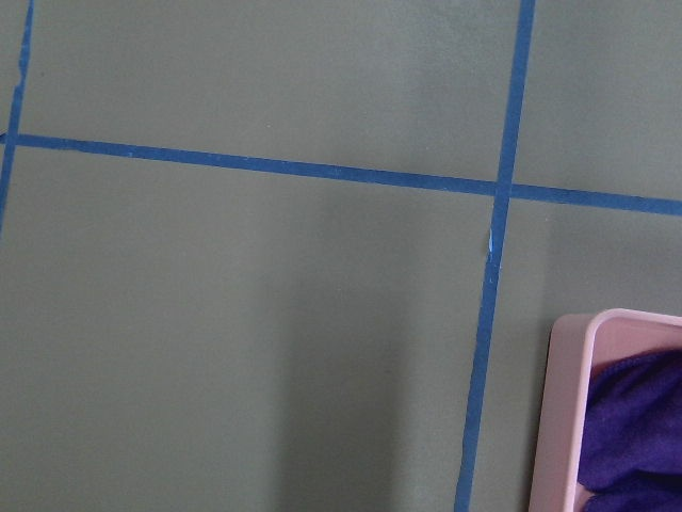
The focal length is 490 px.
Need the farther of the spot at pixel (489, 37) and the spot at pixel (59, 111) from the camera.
spot at pixel (59, 111)

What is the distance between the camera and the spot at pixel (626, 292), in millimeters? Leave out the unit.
330

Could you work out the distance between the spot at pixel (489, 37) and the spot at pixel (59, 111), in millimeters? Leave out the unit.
349

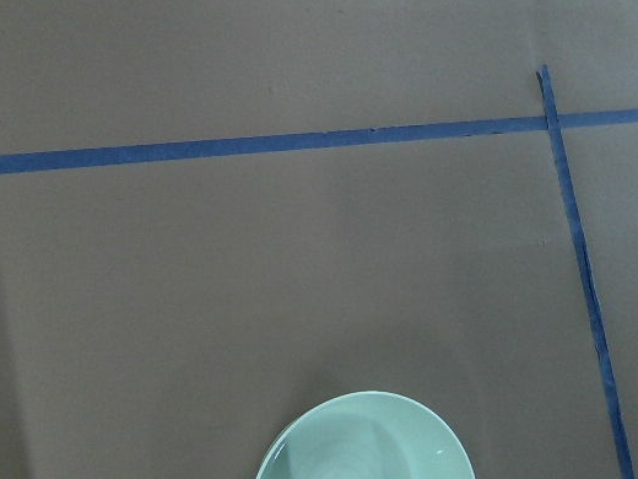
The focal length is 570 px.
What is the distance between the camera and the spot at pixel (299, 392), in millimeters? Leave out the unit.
315

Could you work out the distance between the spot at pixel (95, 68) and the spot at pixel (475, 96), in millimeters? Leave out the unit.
233

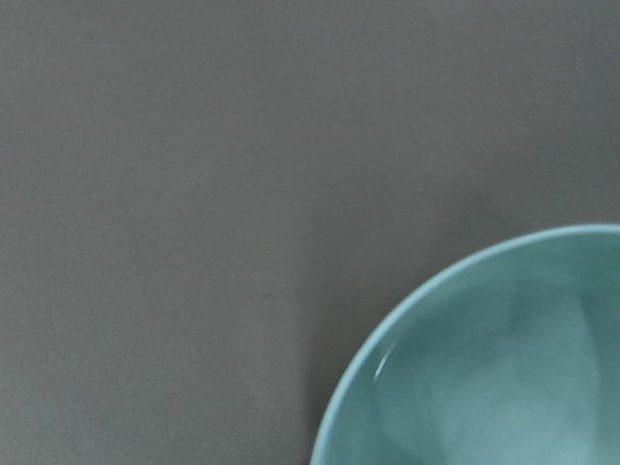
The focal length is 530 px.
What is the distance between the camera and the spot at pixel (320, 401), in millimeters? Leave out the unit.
154

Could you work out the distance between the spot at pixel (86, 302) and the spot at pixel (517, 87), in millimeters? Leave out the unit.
138

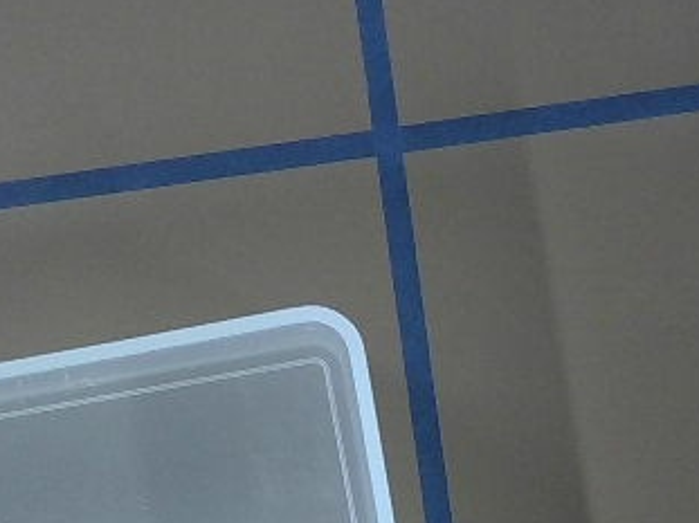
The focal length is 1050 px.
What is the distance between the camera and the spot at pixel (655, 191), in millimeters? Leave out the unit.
388

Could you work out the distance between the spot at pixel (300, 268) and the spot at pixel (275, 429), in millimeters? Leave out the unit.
61

